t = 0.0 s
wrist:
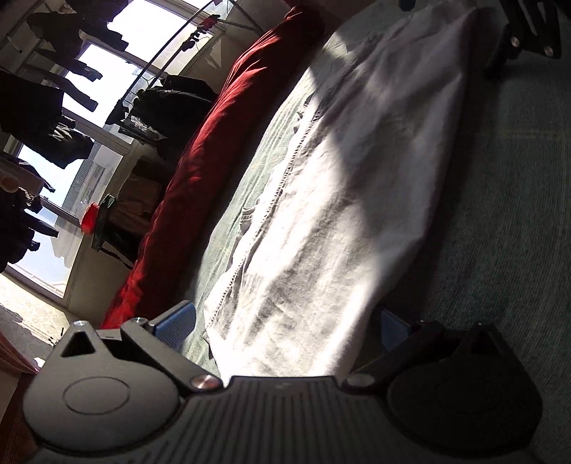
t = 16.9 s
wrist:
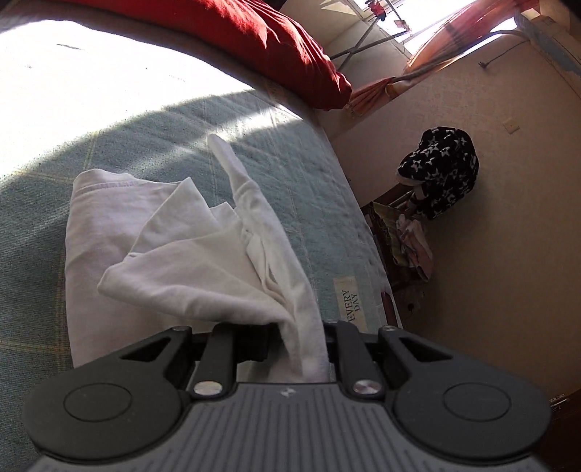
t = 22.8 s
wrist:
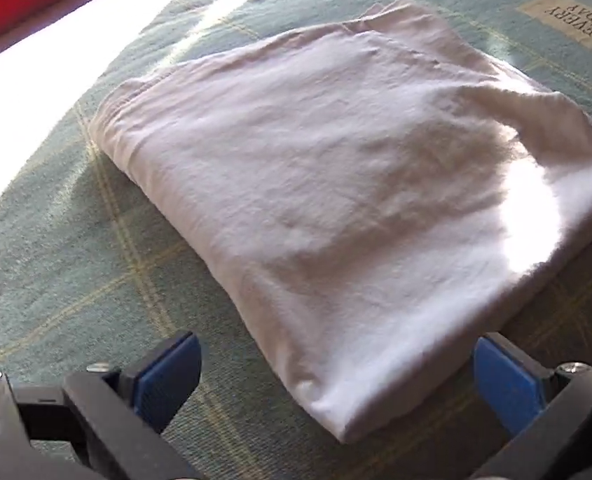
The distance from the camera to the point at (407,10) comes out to 35.3 cm.
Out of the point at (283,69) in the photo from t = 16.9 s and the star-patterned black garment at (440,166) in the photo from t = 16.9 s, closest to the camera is the point at (283,69) in the photo from t = 16.9 s.
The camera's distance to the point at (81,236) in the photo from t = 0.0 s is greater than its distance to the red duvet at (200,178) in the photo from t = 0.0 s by 129.1 cm.
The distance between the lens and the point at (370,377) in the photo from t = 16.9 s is 6.5 cm.
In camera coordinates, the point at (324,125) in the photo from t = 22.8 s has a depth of 27.9 cm.
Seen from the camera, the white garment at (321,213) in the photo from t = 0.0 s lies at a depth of 21.4 cm.
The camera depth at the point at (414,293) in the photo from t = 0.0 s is 12.3 cm.
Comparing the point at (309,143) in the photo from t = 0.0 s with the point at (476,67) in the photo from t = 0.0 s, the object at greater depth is the point at (309,143) in the photo from t = 0.0 s.
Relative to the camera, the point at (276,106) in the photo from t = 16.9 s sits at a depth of 59.3 cm.
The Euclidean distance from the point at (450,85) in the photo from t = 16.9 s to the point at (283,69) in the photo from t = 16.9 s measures 135.8 cm.
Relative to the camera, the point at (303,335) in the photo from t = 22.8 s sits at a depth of 19.7 cm.
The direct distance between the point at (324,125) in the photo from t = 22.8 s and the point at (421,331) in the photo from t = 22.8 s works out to 13.3 cm.
